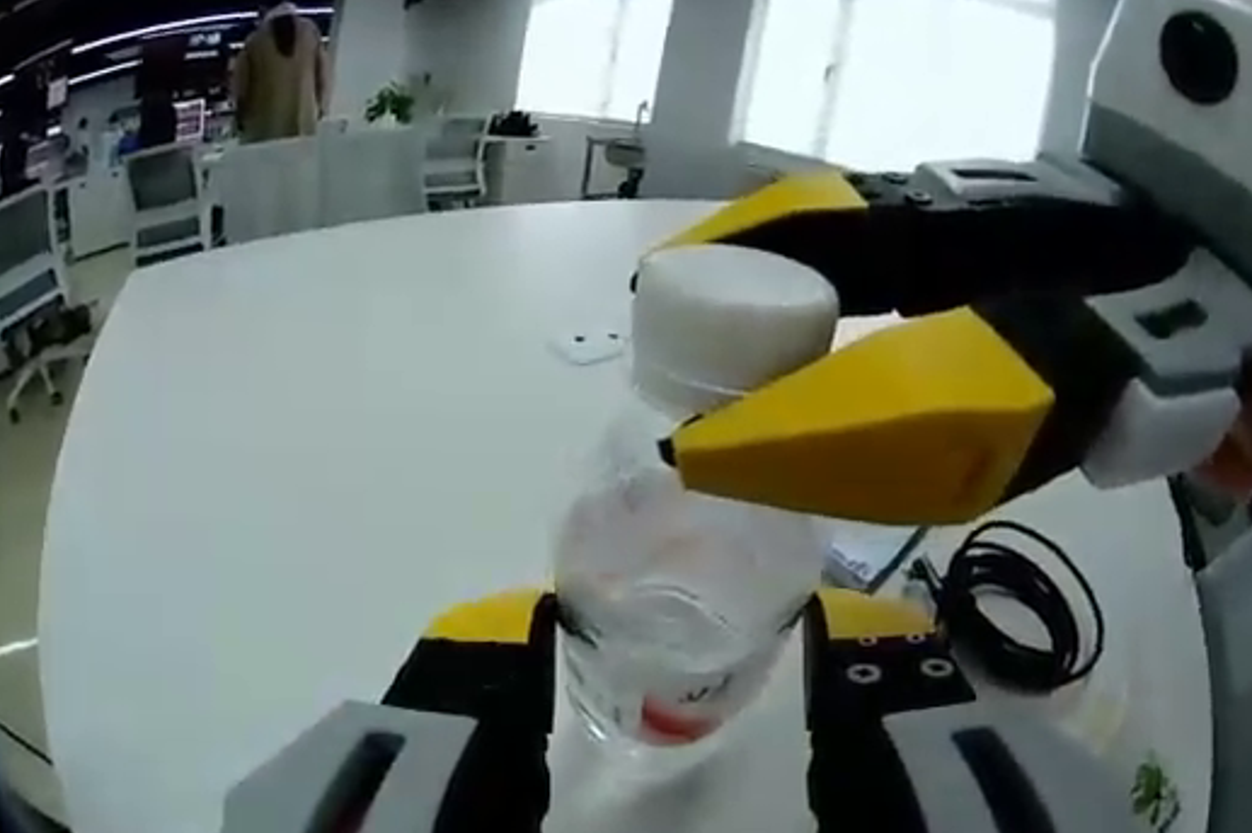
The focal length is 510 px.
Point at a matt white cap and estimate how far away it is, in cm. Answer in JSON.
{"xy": [727, 316], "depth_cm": 6.9}
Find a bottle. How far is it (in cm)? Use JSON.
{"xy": [684, 587], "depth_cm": 8.3}
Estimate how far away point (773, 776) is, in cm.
14.7
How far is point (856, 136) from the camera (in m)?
2.433
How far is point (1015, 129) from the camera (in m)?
1.874
